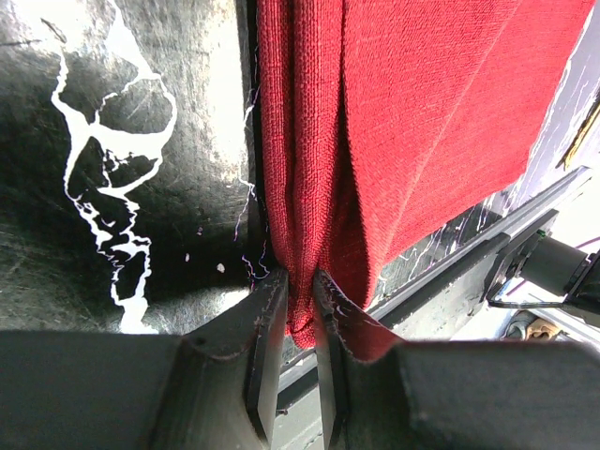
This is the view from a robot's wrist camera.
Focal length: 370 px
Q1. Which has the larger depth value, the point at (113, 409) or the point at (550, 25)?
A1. The farther one is the point at (550, 25).

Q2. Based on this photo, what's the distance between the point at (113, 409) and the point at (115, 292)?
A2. Estimated: 8.3cm.

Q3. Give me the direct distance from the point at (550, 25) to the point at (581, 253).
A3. Best guess: 32.4cm.

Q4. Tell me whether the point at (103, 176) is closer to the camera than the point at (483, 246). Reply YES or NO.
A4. YES

